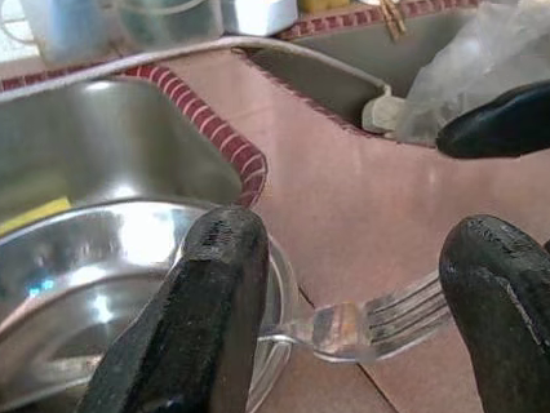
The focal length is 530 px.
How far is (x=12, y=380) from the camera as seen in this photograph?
0.226 meters

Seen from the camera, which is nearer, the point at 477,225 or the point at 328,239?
the point at 477,225

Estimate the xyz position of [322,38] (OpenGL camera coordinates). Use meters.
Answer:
(0.055, 0.194, -0.592)

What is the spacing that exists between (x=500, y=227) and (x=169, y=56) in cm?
46.3

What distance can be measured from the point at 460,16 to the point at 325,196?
0.503 meters

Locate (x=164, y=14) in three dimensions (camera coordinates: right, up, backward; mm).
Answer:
(-100, 176, -481)

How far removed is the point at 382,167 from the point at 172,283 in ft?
0.804

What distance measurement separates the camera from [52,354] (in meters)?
0.233

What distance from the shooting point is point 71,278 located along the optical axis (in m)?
0.246

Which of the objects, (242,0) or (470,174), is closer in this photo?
(470,174)

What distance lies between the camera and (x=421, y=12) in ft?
2.115

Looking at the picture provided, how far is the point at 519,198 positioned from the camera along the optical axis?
0.875 ft

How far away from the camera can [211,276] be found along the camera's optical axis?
0.075m

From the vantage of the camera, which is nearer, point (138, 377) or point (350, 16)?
point (138, 377)

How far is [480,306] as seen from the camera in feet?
0.278

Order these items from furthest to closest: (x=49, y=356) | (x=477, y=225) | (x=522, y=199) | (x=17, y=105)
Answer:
(x=17, y=105), (x=522, y=199), (x=49, y=356), (x=477, y=225)

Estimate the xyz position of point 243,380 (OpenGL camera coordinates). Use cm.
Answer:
(-0.5, -2.6, -7.8)

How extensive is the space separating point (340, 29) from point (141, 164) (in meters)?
0.277

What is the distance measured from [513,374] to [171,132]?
420 mm

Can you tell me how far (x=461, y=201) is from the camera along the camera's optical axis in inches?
10.56

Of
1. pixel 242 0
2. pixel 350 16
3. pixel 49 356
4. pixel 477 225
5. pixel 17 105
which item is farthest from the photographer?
pixel 350 16

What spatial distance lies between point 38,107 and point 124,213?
0.305 m

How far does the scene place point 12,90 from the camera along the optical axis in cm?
47.8
